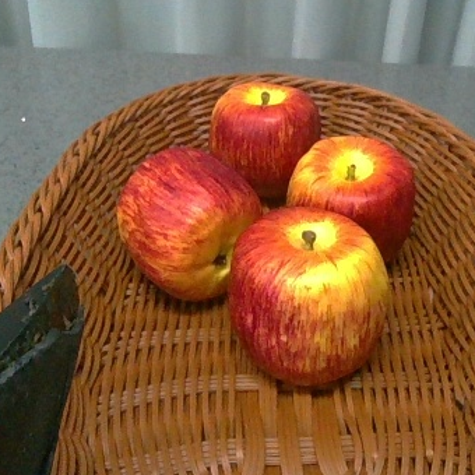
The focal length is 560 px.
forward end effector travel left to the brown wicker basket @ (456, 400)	8 cm
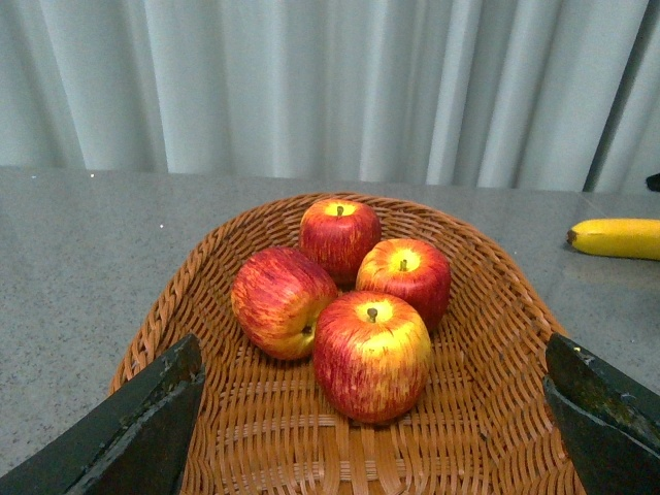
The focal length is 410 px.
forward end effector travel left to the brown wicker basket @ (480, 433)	8 cm
